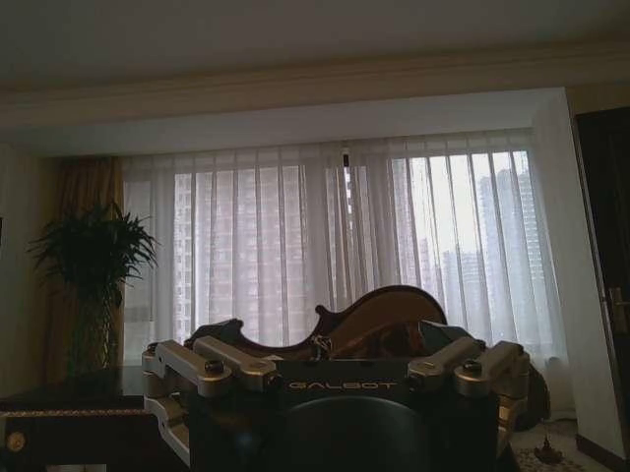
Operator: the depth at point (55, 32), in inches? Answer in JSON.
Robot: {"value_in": 78.6}
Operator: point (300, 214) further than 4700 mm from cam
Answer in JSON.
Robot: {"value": false}
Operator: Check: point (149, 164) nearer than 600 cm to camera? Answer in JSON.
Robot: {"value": true}
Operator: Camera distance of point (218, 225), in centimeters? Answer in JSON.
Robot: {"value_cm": 329.0}
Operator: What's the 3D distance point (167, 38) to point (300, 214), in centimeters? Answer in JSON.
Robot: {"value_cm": 162.6}
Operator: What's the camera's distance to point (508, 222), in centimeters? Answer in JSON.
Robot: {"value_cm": 313.3}
